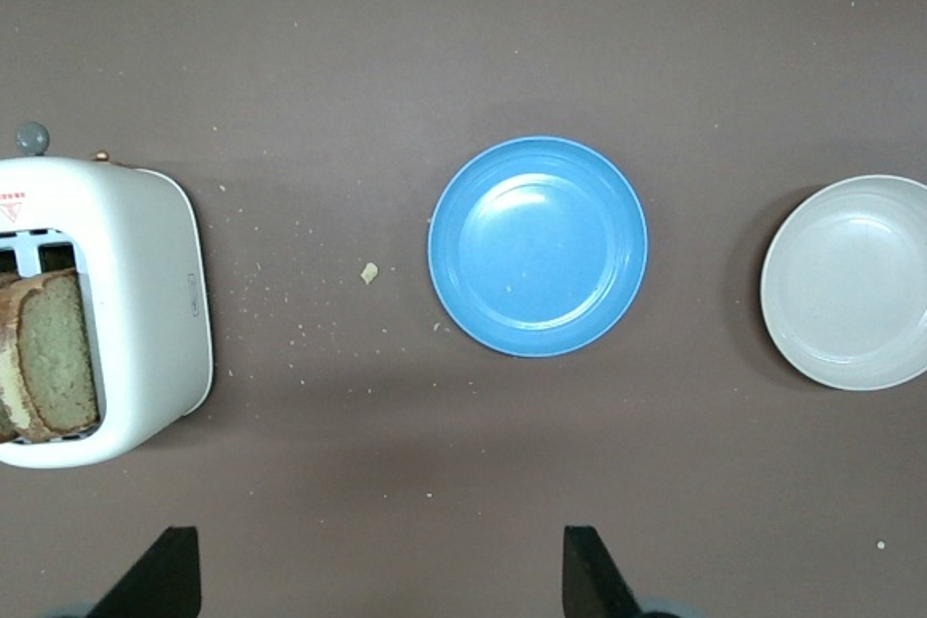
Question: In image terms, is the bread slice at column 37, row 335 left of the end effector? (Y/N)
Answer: Y

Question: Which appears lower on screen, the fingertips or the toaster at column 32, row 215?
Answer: In the picture, the fingertips appear lower than the toaster at column 32, row 215.

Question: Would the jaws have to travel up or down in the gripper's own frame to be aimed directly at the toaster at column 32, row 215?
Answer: The gripper should go up.

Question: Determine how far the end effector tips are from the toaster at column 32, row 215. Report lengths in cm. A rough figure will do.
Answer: Distance is 38 centimeters.

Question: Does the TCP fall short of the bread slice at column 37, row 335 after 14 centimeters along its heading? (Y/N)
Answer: Y

